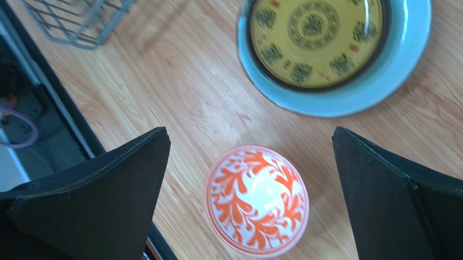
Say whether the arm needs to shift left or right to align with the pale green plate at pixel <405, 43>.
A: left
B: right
B
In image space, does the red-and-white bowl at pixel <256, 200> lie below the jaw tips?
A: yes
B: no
A
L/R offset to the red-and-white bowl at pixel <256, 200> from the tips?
7 mm right.
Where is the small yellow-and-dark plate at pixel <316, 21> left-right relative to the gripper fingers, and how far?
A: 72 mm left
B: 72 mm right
B
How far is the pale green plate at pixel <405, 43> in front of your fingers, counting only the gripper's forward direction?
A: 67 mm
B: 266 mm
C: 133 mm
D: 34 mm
C
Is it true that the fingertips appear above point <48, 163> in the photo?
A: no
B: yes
B
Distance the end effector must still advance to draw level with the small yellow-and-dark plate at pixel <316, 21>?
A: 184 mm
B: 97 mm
A
